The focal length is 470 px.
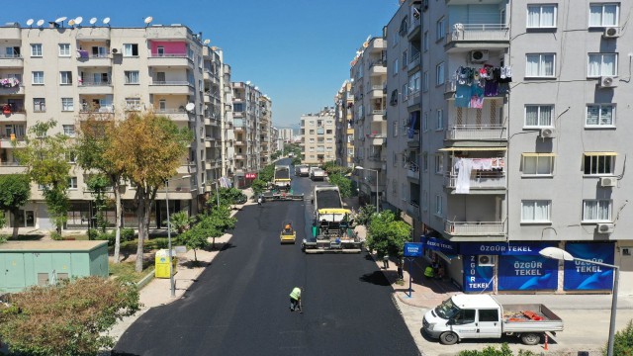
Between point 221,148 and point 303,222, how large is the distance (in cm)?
2230

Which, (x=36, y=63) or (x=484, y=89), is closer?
(x=484, y=89)

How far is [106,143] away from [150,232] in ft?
61.6

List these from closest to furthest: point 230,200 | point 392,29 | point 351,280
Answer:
point 351,280 → point 392,29 → point 230,200

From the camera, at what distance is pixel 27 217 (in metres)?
55.6

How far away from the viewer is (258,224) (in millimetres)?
58188

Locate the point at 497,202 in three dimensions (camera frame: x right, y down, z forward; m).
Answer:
(11.60, 1.55, 29.89)

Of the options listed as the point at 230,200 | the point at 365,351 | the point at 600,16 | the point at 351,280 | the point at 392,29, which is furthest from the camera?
the point at 230,200

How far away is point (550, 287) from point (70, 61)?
51.9 m

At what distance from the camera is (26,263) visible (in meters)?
31.1

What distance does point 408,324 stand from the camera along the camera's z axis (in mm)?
25797

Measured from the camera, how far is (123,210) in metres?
55.0

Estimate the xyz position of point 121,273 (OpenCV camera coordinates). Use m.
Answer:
(-14.92, 7.29, 35.72)

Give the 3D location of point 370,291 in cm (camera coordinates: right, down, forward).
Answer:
(365, 767, 3167)

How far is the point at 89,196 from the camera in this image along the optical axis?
5338 cm

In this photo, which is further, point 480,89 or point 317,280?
point 317,280

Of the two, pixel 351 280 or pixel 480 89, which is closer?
pixel 480 89

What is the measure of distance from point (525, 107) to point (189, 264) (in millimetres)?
28329

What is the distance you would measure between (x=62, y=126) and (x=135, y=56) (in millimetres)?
11417

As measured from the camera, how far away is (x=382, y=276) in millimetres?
35219

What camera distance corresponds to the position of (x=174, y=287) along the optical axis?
31.1 meters

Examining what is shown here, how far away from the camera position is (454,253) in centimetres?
3042

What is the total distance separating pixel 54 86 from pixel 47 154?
509 inches
